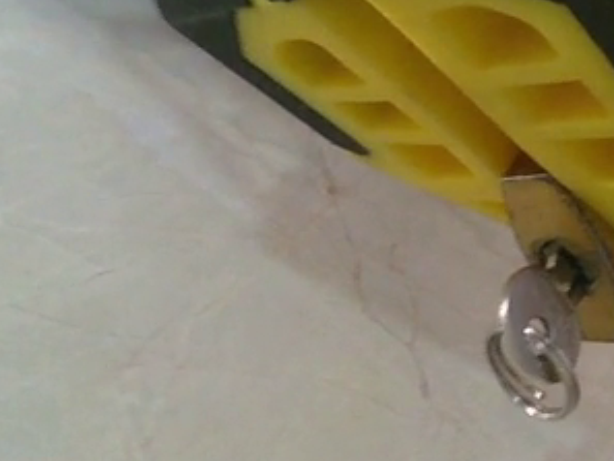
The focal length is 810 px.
Along the camera's viewing axis, point (488, 195) is 0.111 m out.
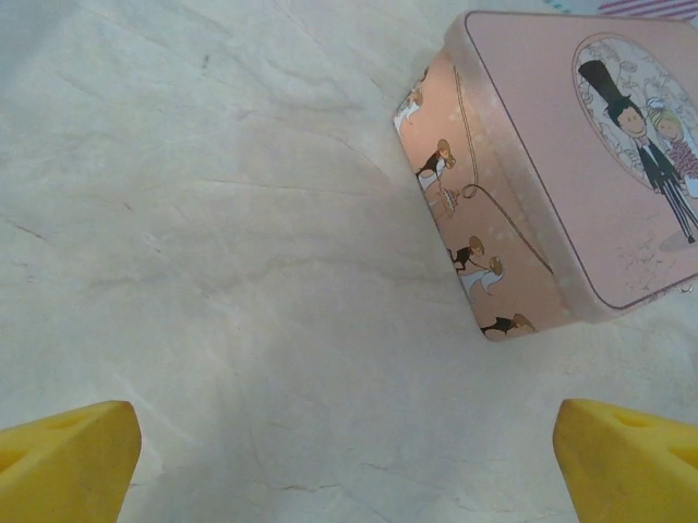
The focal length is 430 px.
Along the camera's viewing axis, point (365, 414) is 0.225 m out.
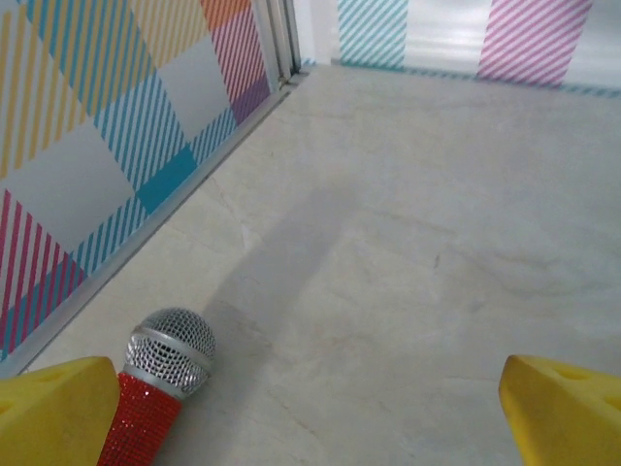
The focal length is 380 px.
Along the camera's viewing axis, point (400, 306) is 0.248 m out.
